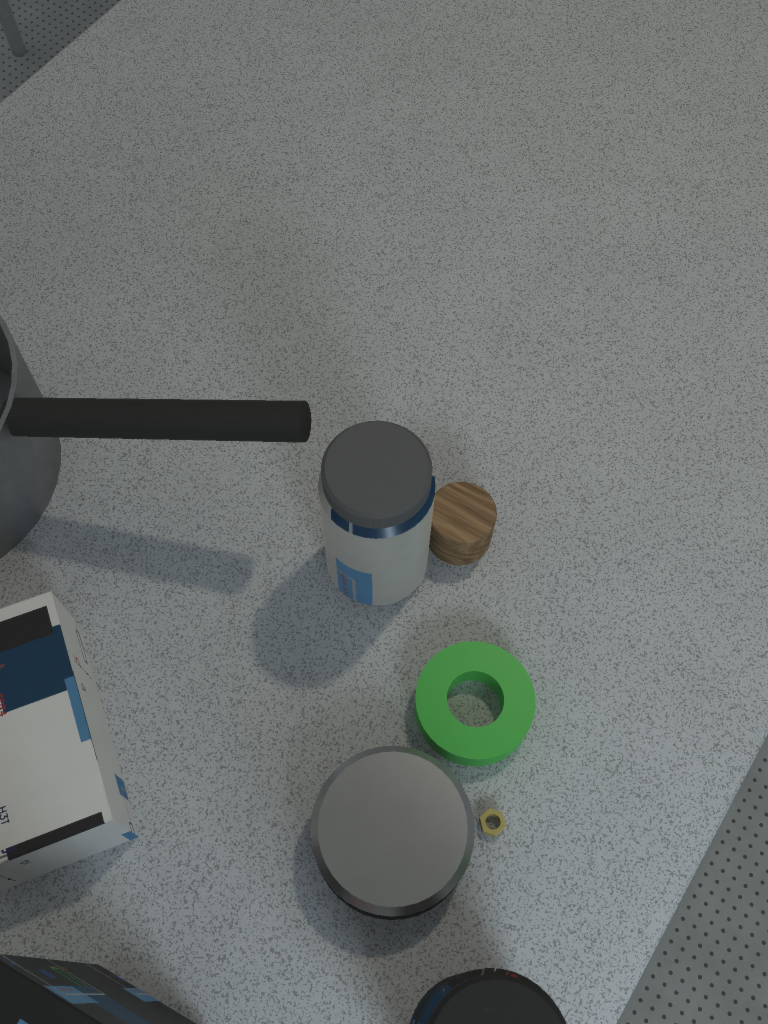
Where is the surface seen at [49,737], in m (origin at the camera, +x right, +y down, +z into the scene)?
(-0.169, 0.114, 0.510)

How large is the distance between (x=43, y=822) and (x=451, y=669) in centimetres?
22.7

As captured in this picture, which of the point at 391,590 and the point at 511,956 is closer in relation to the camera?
the point at 511,956

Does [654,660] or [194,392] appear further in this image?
[194,392]

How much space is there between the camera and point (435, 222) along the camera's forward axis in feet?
2.410

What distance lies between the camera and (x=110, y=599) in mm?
607

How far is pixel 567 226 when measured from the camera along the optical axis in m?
0.733

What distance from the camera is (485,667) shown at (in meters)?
0.571

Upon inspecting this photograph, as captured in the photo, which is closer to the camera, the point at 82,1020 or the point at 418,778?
the point at 82,1020

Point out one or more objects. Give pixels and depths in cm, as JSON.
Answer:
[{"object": "cylinder", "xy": [462, 523], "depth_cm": 59.2}, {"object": "jar", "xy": [376, 511], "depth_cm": 49.6}]

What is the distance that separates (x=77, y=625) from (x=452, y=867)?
255 millimetres

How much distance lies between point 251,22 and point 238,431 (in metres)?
0.466

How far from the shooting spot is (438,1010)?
0.395m

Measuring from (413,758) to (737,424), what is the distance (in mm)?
314

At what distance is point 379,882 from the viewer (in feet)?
1.659

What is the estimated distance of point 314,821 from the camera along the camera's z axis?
0.520m

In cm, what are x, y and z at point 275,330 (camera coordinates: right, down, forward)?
(-7.5, -12.5, 69.3)

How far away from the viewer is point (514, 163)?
759mm
